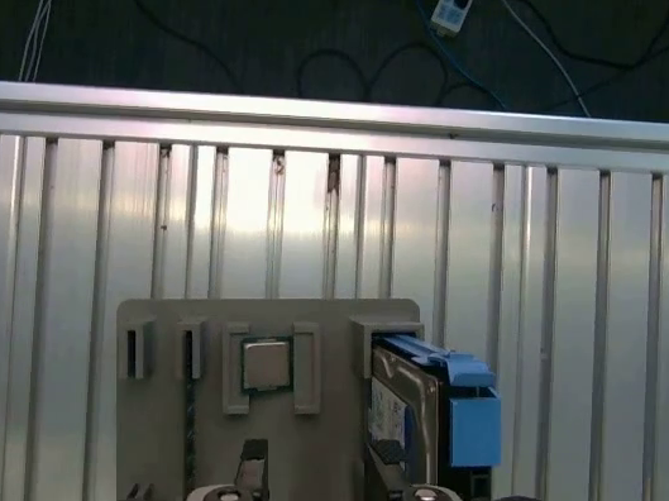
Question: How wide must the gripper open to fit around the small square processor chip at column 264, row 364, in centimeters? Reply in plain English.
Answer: A gripper closing on the small square processor chip at column 264, row 364 needs an opening of about 3.1 cm.

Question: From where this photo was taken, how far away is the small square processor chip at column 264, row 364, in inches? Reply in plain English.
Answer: Along the camera's viewing axis, the small square processor chip at column 264, row 364 is 13.1 in out.

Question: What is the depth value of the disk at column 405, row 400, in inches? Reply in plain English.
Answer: In this image, the depth of the disk at column 405, row 400 is roughly 9.4 in.

